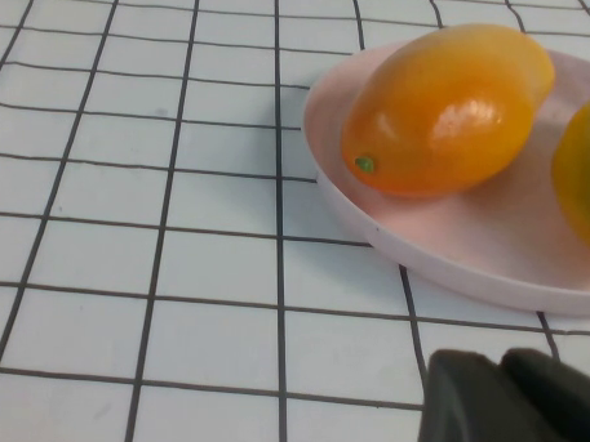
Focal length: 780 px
The real-world width of the orange mango is close to 0.066 metres.
